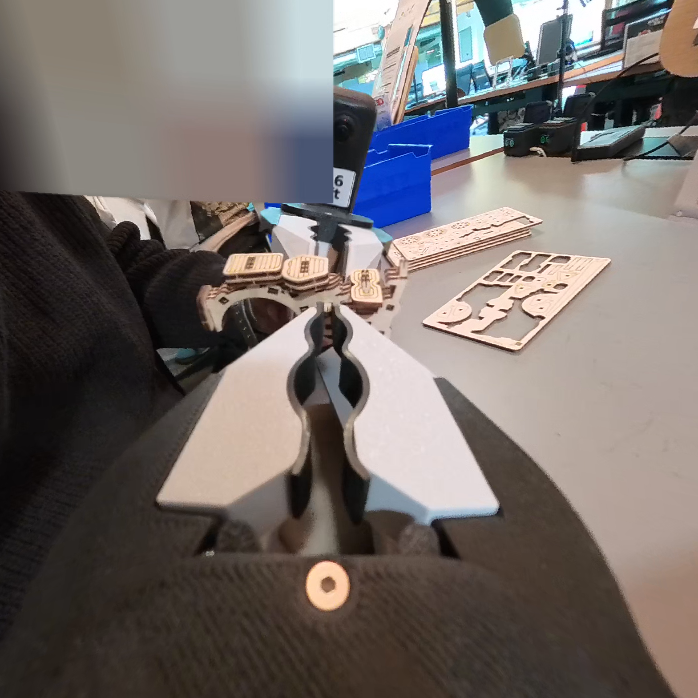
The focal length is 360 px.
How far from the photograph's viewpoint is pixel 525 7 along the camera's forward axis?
4.975 meters

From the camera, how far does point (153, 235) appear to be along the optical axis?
4.473 feet

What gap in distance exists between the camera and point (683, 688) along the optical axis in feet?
0.413

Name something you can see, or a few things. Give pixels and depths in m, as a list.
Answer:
- sweater sleeve (18, 373): 0.195 m
- desk (595, 397): 0.228 m

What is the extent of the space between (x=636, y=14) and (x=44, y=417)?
4.486 meters

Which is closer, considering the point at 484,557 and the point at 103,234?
the point at 484,557

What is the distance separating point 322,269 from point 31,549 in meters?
0.214

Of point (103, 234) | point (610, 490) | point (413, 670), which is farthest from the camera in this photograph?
point (103, 234)

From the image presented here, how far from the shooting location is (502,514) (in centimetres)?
6.6

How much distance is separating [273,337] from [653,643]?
17.0 cm

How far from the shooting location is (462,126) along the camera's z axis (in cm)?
99.5

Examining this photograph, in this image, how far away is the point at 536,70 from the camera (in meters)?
2.231

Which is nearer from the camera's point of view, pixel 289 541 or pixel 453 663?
pixel 453 663

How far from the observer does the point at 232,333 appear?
1.198 feet

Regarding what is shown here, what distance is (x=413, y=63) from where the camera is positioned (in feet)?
3.647

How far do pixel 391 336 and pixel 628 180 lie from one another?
0.444 meters

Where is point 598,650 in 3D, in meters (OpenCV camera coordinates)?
(0.032, 0.040, 0.051)

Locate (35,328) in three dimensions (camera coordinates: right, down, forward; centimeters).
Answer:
(-20.2, -1.3, 21.7)
